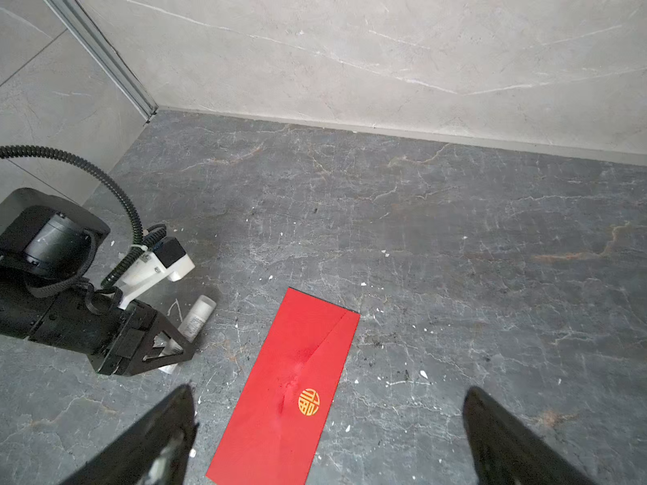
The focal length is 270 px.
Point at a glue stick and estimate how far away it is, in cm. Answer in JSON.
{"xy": [205, 305], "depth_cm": 39.9}
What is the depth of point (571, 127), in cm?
39.7
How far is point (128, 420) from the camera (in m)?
0.353
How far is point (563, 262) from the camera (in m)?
0.332
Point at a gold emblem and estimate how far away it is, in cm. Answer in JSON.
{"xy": [310, 398], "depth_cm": 32.0}
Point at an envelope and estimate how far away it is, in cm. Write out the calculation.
Location: (267, 447)
Edge pixels: (246, 382), (327, 414)
Span in pixels = sqrt((327 - 246)**2 + (414 - 382)**2) = 87 px
Actual span ~ 10.8 cm
Depth = focal length * actual span / span in pixels = 270 * 10.8 / 87 = 33.5 cm
